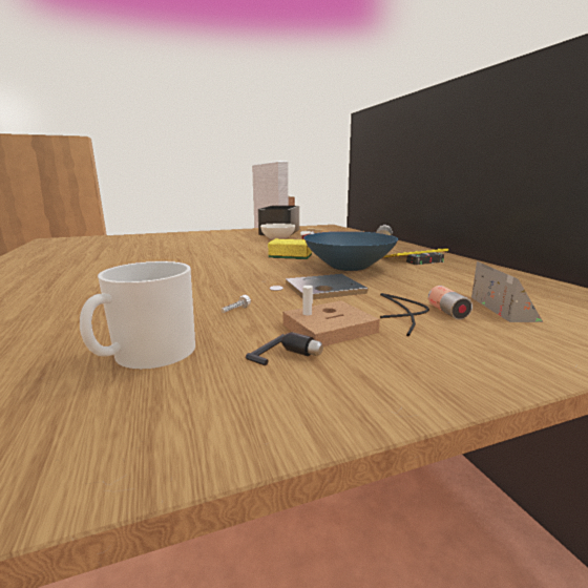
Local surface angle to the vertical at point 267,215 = 0 degrees
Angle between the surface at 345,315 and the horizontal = 0 degrees
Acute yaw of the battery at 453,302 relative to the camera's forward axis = 10 degrees
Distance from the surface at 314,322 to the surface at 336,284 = 20.8 cm
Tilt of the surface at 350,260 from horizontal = 43 degrees
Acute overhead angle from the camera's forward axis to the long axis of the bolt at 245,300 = 34 degrees
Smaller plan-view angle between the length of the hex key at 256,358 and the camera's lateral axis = 56 degrees
